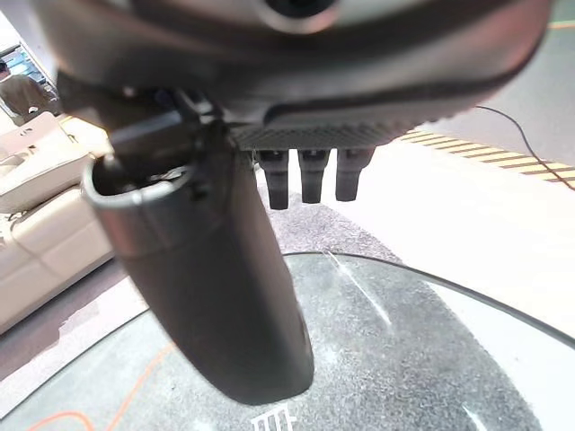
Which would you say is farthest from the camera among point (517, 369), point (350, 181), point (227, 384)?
point (517, 369)

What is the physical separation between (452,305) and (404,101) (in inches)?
8.27

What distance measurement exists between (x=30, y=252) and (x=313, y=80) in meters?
1.260

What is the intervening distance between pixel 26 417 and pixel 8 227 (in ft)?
3.482

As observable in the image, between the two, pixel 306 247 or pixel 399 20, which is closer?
pixel 399 20

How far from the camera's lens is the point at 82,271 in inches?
41.96

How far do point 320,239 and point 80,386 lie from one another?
585mm

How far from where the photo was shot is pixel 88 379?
0.208m

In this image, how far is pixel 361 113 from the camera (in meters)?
0.063

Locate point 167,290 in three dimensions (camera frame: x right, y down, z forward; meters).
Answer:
(-0.023, 0.013, 0.052)

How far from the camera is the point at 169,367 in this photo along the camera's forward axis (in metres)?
0.198

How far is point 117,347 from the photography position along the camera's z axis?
0.222m

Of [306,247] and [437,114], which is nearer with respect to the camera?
[437,114]

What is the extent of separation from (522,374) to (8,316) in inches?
53.81

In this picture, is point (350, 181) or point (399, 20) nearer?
point (399, 20)

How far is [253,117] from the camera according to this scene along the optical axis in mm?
61

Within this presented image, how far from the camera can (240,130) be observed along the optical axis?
0.065 m

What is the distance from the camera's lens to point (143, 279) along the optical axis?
5.2cm

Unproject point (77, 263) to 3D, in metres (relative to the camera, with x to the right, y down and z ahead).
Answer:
(-0.820, 0.149, 1.045)

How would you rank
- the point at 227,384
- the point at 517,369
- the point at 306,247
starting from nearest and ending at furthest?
the point at 227,384
the point at 517,369
the point at 306,247

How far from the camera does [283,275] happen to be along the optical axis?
0.072 m

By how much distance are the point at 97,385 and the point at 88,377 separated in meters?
0.015

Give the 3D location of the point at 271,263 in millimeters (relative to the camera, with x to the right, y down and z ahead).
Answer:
(-4, 9, 65)
